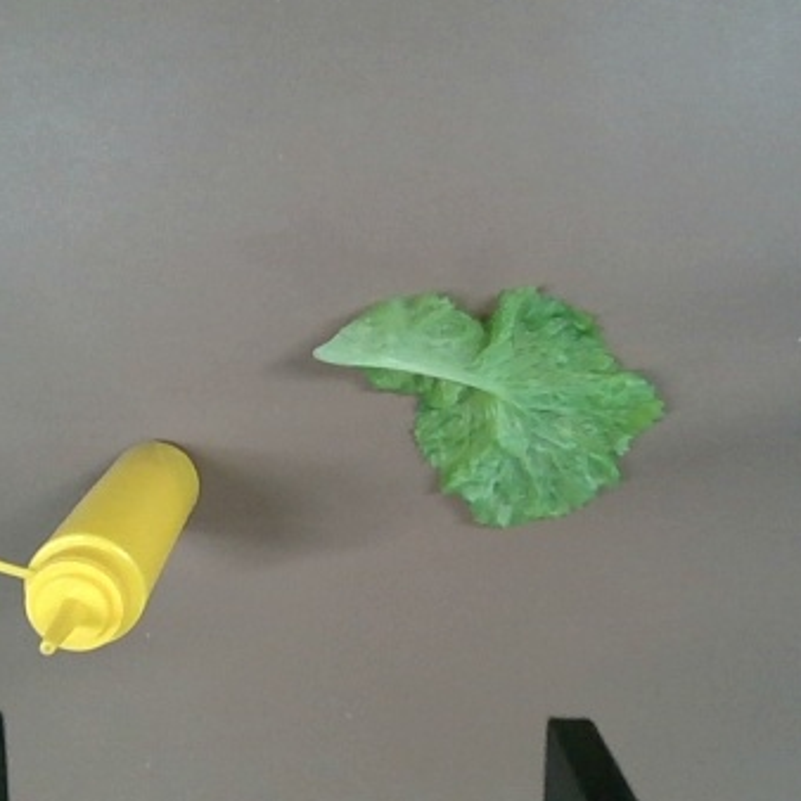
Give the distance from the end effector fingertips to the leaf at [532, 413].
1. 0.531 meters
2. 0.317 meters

2

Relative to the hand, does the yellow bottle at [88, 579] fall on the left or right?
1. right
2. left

2

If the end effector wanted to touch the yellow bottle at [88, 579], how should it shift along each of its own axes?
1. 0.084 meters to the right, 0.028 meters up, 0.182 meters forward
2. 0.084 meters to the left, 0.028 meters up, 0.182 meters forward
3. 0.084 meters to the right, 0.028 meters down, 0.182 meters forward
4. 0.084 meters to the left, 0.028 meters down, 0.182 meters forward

4

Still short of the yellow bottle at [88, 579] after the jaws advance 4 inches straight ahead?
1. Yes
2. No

1

